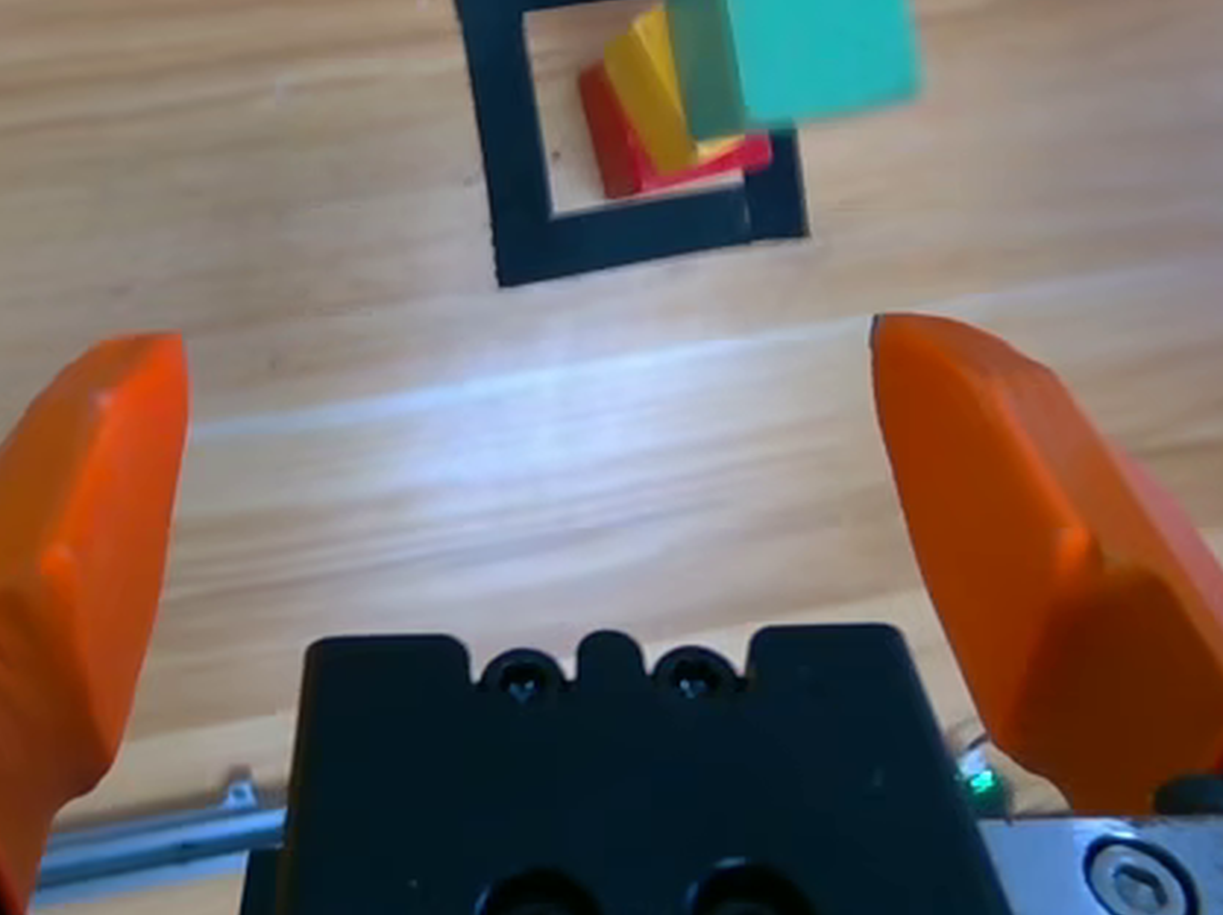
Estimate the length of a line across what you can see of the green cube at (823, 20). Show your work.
Real span ≈ 5.2 cm
Endpoints: (672, 42), (907, 8)
Span in pixels = √((907 − 672)² + (42 − 8)²) = 237 px
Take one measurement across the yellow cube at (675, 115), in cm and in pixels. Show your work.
Real span ≈ 3.9 cm
Endpoints: (627, 33), (703, 162)
Span in pixels = √((703 − 627)² + (162 − 33)²) = 150 px
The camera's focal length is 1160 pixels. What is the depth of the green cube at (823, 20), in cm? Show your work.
Depth = focal length × real span / span in pixels = 1160 × 5.2 / 237 = 25.5 cm
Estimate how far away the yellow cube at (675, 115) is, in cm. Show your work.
Depth = focal length × real span / span in pixels = 1160 × 3.9 / 150 = 30.2 cm
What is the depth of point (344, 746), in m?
0.072
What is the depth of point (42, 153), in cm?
34.1
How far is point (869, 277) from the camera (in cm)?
37.0
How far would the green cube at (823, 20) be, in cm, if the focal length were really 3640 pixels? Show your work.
Depth = focal length × real span / span in pixels = 3640 × 5.2 / 237 = 79.9 cm
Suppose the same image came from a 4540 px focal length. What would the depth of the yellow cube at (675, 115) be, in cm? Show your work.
Depth = focal length × real span / span in pixels = 4540 × 3.9 / 150 = 118.0 cm
